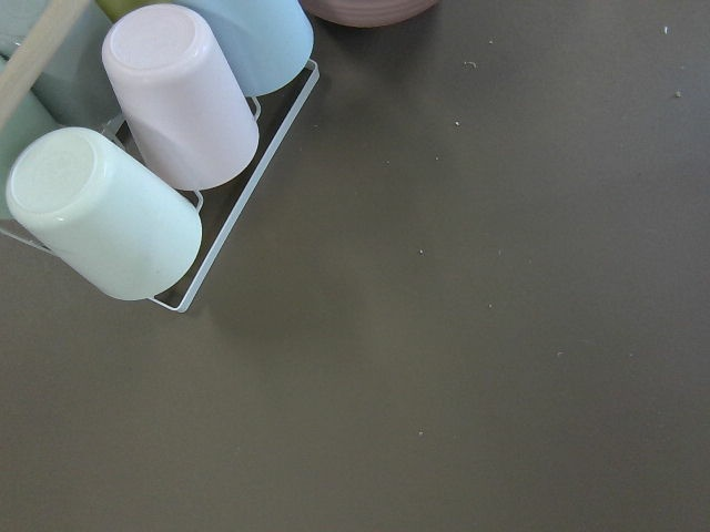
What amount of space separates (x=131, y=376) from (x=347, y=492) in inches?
7.12

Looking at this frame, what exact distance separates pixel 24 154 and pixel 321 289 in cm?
20.9

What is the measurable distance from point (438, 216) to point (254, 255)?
0.483 feet

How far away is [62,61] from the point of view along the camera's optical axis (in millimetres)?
288

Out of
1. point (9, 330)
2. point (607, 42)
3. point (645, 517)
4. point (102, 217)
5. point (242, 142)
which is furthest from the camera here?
point (607, 42)

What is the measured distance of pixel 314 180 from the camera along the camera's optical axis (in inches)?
16.31

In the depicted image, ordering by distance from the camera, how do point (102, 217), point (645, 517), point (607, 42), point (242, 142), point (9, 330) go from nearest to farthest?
1. point (102, 217)
2. point (242, 142)
3. point (645, 517)
4. point (9, 330)
5. point (607, 42)

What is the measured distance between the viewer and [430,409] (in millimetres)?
373

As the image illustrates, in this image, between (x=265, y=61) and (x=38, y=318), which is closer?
(x=265, y=61)

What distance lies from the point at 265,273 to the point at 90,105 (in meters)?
0.162

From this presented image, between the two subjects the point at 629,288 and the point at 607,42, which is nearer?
the point at 629,288

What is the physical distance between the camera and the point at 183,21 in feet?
0.875

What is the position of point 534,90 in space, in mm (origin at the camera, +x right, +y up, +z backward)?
(147, 147, -425)

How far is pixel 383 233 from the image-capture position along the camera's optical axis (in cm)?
40.3

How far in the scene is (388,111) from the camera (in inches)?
16.75

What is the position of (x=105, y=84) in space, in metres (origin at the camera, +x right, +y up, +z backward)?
(-0.156, 0.115, -0.321)

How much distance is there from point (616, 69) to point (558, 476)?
1.070ft

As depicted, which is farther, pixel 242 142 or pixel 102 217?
pixel 242 142

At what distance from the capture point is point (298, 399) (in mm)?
378

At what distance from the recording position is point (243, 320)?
0.392m

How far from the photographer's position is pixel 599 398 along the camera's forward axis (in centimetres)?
37.1

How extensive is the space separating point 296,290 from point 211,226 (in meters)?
0.086

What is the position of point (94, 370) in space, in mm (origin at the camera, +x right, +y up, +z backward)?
(-196, -76, -387)
